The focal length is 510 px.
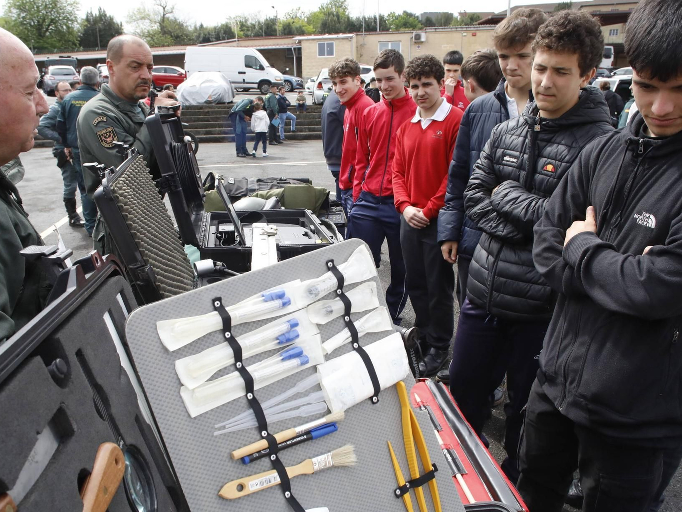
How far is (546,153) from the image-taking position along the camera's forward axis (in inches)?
82.1

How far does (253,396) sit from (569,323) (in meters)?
1.08

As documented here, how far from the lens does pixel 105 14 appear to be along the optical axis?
2326 inches

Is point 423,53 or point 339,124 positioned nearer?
point 423,53

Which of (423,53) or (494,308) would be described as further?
(423,53)

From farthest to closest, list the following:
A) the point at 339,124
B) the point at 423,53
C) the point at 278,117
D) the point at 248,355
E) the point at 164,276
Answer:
the point at 278,117 → the point at 339,124 → the point at 423,53 → the point at 164,276 → the point at 248,355

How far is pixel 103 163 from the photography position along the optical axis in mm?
2702

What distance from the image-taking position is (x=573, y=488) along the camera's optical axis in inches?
95.9

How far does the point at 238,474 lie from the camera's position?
0.97m

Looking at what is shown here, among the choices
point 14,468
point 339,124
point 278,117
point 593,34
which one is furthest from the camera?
point 278,117

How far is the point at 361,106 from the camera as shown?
14.6 ft

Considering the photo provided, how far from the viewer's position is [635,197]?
1498mm

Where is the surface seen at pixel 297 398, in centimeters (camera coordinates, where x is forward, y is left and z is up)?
(105, 9, -30)

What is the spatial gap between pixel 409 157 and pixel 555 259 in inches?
73.1

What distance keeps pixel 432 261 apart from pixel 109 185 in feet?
7.46

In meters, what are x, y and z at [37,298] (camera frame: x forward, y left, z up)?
(1.21, 0.76, -0.11)

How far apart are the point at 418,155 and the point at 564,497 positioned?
2117 millimetres

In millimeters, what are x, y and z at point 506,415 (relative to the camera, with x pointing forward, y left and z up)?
(2681, -859, -837)

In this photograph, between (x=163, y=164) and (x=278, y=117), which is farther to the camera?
(x=278, y=117)

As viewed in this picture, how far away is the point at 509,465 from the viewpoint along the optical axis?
2266 mm

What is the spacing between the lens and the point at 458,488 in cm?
152

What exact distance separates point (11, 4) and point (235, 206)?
71.8 meters

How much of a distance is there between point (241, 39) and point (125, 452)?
5544cm
